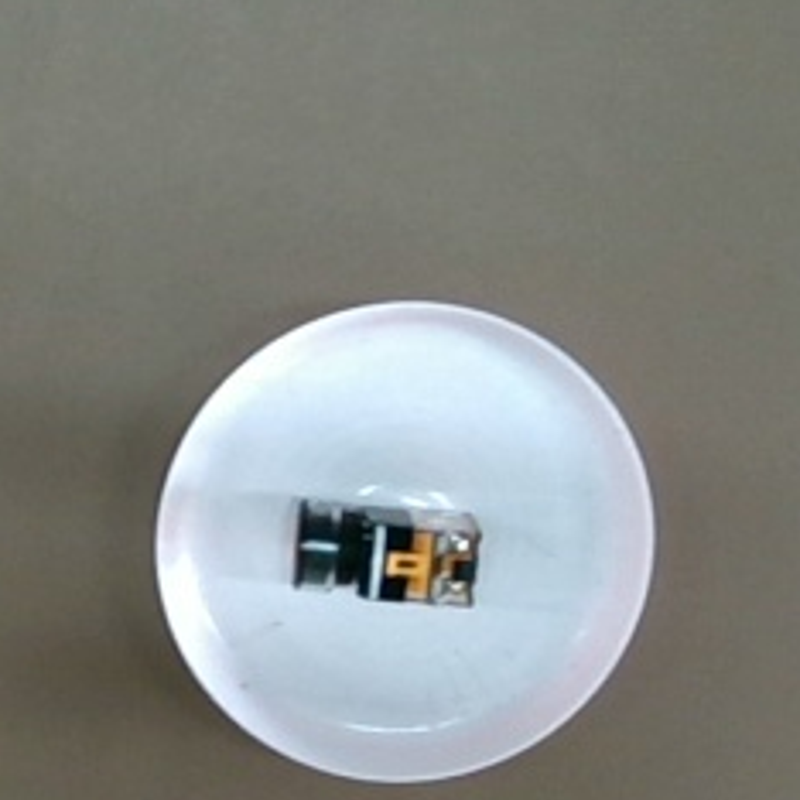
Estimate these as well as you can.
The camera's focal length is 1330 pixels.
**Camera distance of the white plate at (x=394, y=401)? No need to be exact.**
Approx. 0.50 meters.

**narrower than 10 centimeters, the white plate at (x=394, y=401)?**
No.

